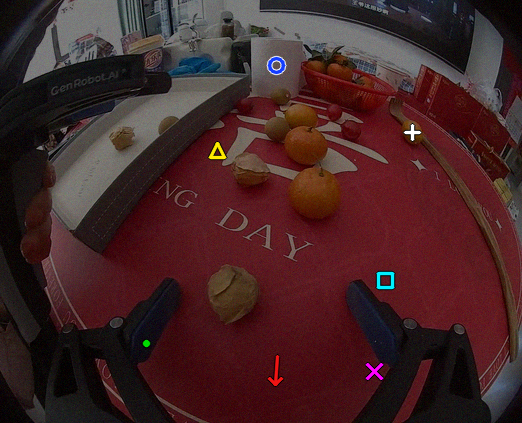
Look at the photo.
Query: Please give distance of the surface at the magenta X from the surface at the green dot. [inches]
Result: Approximately 4.9 inches.
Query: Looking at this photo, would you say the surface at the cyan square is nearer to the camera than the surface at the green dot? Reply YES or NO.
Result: NO.
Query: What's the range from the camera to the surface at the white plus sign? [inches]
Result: Approximately 7.8 inches.
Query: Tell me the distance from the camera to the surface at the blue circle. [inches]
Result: Approximately 8.6 inches.
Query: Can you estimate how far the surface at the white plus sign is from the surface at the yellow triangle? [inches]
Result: Approximately 10.1 inches.
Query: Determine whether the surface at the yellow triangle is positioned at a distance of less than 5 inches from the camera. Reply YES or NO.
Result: NO.
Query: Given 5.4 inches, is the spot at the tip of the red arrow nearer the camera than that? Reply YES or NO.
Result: YES.
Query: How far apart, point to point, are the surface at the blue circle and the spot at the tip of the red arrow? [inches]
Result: Approximately 13.3 inches.
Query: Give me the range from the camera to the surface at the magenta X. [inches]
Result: Approximately 3.2 inches.
